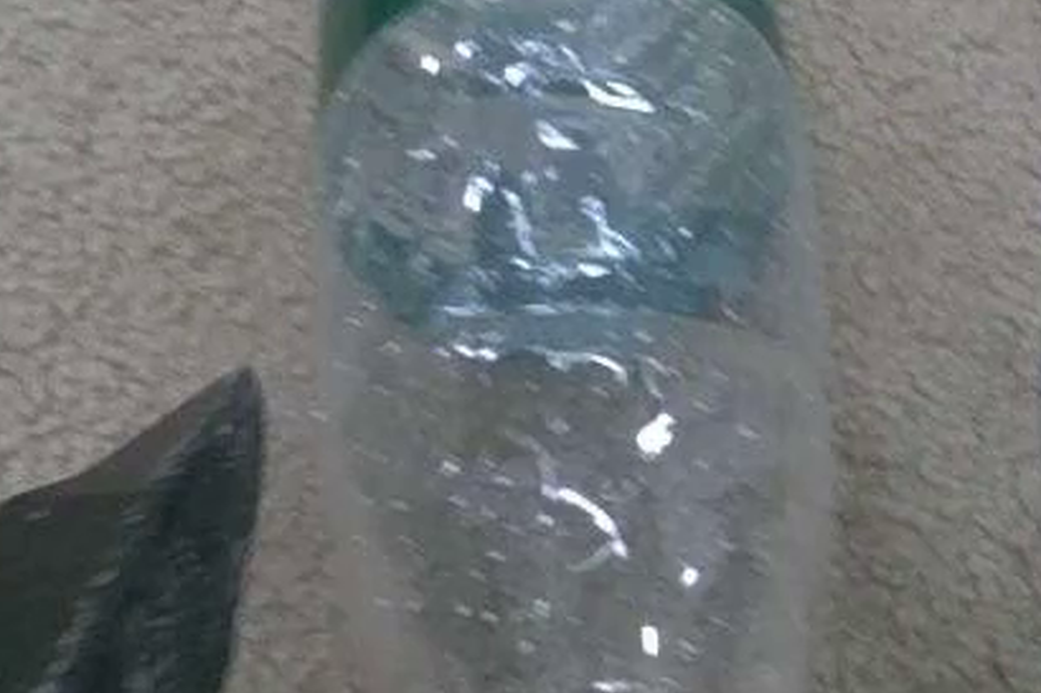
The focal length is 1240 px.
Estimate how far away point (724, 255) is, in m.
0.12
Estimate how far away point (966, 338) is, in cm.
17.9
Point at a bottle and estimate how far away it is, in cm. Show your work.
Position in the image: (559, 338)
Edge pixels: (326, 391), (822, 355)
Apparent span = √((822 − 326)² + (391 − 355)²) = 497 px
Real span ≈ 5.1 cm
Depth = focal length × real span / apparent span = 1240 × 5.1 / 497 = 12.7 cm
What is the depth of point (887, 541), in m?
0.17
